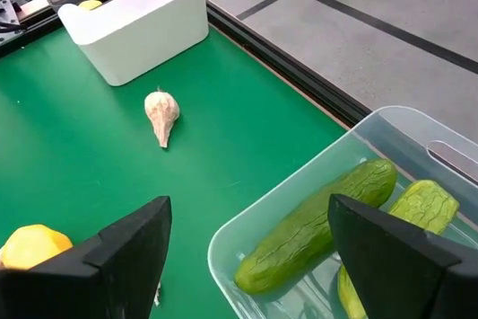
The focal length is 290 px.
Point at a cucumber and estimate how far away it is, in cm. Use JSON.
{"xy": [297, 243], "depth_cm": 22.1}
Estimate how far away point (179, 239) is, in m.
0.29
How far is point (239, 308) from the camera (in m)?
0.17
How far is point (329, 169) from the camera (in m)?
0.24
